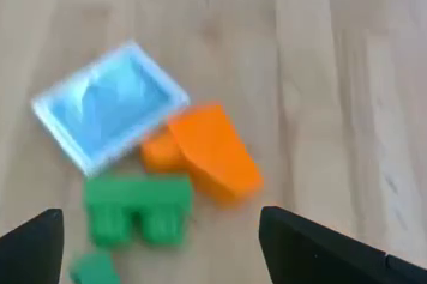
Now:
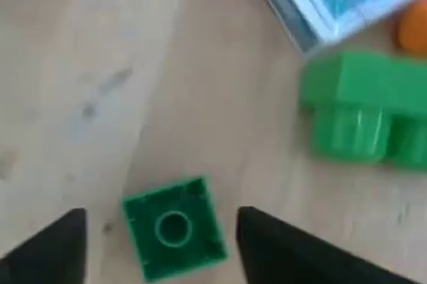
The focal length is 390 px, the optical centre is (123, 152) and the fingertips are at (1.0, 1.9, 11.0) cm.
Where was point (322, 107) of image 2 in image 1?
[90, 210]
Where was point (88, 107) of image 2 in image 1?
out of view
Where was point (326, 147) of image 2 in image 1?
[96, 234]
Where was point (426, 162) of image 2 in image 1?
[159, 238]
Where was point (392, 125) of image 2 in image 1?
[132, 217]
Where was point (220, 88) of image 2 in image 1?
[35, 208]
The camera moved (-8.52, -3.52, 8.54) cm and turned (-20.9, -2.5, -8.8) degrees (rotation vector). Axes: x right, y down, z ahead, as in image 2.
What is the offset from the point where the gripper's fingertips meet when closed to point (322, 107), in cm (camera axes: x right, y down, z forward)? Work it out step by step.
Match in image 1: (90, 210)
Lens distortion: small
Without the rotation = (90, 210) rotated by (20.9, 2.5, 8.8) degrees = (109, 62)
Disparity in x = 109 - 322 = -213 px
Pixels from centre = 109 - 123 = -14 px
Depth = (focal length * move right - pixels from centre * move ahead) / disparity = (390 * (-8.52) - (-14) * 8.54) / (-213) = (-3322.8 - (-119.56)) / (-213) = -3203.24 / (-213) = 15.0 cm
Right of the camera = (x - centre x) * depth / focal length = (322 - 123) * 15.0 / 390 = 7.7 cm
Down from the camera = (y - centre y) * depth / focal length = (107 - 152) * 15.0 / 390 = -1.7 cm
From the fingertips = (right, down, depth) - fingertips = (7.7, -1.7, 15.0) - (1.0, 1.9, 11.0) = (6.7, -3.6, 4.0) cm
Between the fingers? no
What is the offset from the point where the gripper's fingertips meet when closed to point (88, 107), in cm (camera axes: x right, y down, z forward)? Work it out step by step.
Match in image 1: out of view, so can't triangulate
Depth: about 16.3 cm
Right of the camera = (x - centre x) * depth / focal length = (88 - 123) * 16.3 / 390 = -1.5 cm
Down from the camera = (y - centre y) * depth / focal length = (107 - 152) * 16.3 / 390 = -1.9 cm
From the fingertips = (right, down, depth) - fingertips = (-1.5, -1.9, 16.3) - (1.0, 1.9, 11.0) = (-2.5, -3.8, 5.3) cm
Between the fingers? no
